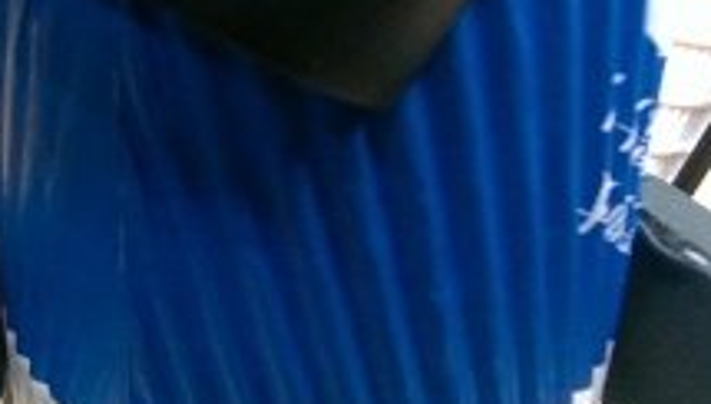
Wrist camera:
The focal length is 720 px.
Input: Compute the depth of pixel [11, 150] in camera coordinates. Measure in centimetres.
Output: 6 cm
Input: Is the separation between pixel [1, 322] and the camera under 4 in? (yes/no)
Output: yes
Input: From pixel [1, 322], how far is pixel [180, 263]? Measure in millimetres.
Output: 37 mm
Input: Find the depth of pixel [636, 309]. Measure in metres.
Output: 0.09 m
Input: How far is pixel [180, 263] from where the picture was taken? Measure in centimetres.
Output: 5 cm
